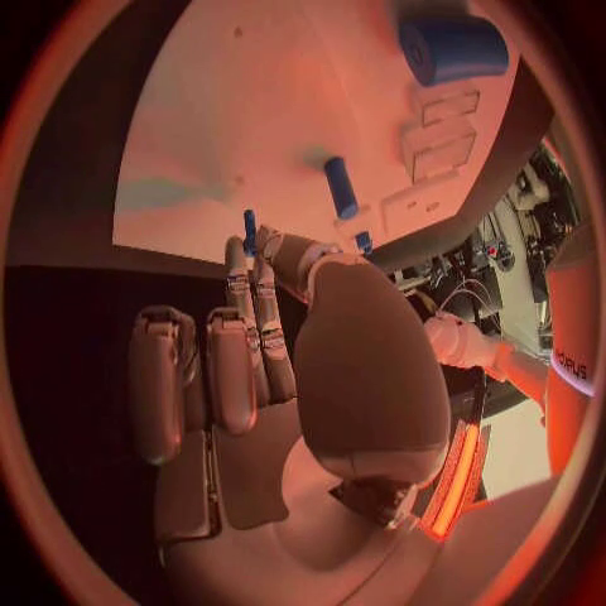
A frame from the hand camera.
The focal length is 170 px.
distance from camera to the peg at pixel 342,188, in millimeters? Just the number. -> 104
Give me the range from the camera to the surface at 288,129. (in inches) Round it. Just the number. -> 4
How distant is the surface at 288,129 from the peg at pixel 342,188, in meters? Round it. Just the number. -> 0.05
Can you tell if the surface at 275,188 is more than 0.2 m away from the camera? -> Nope.
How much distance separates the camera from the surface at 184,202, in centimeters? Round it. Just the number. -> 12
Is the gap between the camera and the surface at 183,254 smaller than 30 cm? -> Yep.
